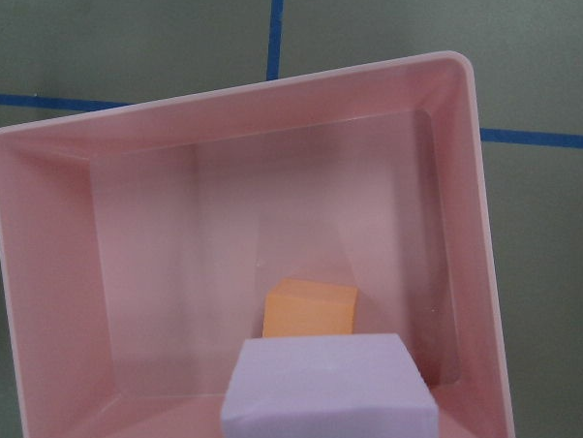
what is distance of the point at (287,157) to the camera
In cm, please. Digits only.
37.4
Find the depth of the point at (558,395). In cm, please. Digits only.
34.7
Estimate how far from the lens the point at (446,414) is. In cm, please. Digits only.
32.0
